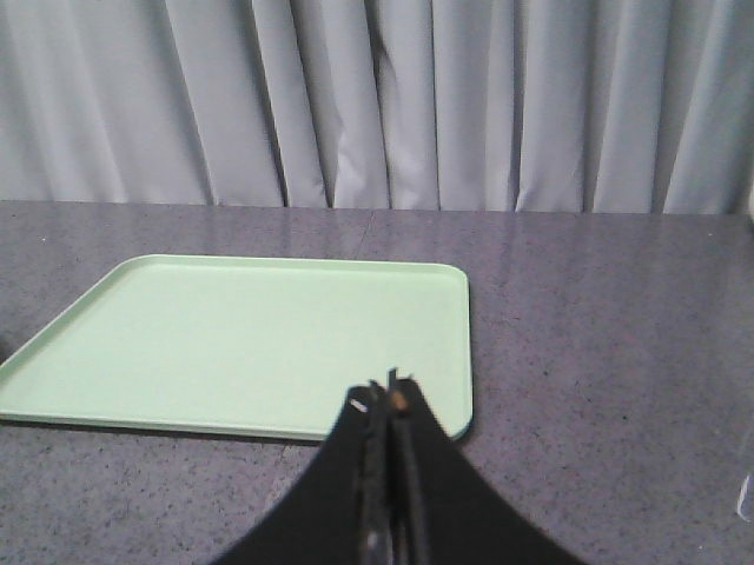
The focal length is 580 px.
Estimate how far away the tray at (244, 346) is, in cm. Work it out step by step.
Real size: about 37.3 cm
Edge pixels: (32, 340), (468, 354)
Apparent size = sqrt((468 - 32)^2 + (354 - 340)^2) = 436 px
Distance = focal length * real size / apparent size = 580 * 37.3 / 436 = 49.6 cm
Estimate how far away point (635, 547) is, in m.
0.321
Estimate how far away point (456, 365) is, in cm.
46.4
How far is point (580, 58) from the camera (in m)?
0.709
